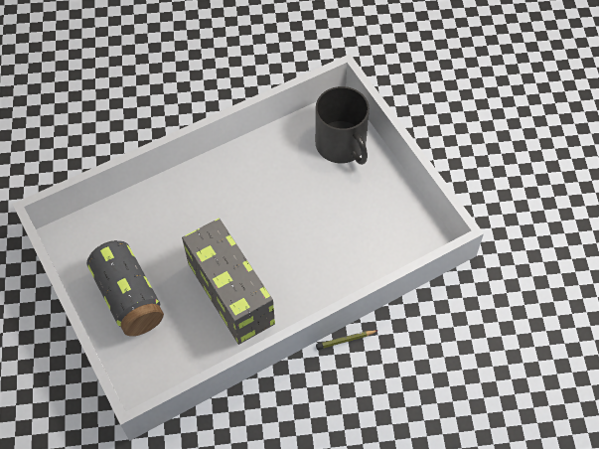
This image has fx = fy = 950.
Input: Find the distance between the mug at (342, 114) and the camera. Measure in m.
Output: Somewhere near 1.61 m.
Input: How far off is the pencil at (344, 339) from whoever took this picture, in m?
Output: Somewhere near 1.43 m.
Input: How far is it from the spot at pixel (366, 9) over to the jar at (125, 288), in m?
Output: About 0.71 m apart.
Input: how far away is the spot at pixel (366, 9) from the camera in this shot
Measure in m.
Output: I'd say 1.76 m.
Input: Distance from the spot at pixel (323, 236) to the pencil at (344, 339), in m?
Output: 0.18 m or so.
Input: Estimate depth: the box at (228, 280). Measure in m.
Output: About 1.38 m.
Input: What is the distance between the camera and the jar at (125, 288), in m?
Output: Around 1.40 m.
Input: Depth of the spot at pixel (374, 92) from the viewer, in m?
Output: The depth is 1.57 m.
